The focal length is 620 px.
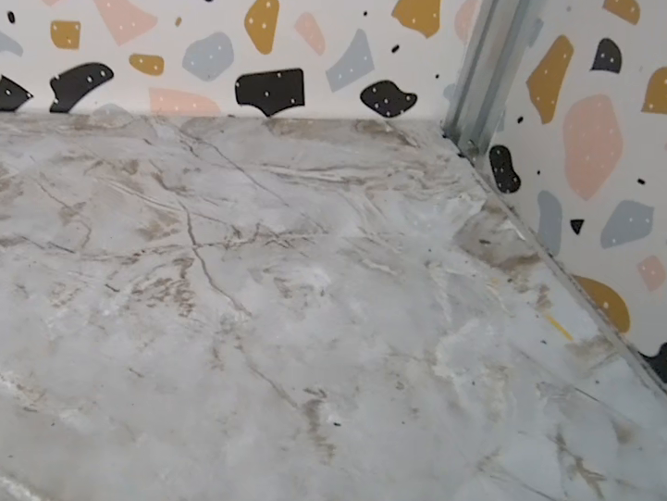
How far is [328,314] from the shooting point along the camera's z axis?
0.311m

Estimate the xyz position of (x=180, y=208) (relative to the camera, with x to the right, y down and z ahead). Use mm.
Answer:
(-90, -22, 355)

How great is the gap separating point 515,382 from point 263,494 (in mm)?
135

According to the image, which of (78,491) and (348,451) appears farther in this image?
(348,451)

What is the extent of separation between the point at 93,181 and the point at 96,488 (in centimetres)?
19.9

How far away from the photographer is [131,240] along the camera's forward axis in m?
0.323

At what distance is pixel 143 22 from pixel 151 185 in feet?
0.466

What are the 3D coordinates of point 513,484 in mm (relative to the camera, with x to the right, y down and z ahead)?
(68, 86, 257)

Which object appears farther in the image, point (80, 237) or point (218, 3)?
point (218, 3)

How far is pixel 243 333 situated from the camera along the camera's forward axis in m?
0.287

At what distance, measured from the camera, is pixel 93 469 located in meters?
0.214

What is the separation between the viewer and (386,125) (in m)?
0.491

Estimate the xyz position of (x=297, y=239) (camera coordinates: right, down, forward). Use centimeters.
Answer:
(-2.3, -0.5, 35.4)

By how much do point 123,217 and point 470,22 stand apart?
0.321m

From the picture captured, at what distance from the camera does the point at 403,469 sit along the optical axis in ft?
0.818

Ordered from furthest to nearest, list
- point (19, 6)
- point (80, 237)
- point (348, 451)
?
point (19, 6) > point (80, 237) > point (348, 451)

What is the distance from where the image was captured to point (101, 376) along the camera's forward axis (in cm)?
24.8

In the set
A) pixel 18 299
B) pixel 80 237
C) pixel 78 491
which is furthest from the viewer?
pixel 80 237

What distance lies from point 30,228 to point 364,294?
0.592 ft

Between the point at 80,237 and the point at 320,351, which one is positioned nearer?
the point at 320,351

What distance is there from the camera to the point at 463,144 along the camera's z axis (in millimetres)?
553

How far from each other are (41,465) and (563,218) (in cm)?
38.7

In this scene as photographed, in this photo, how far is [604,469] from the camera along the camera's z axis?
0.900ft
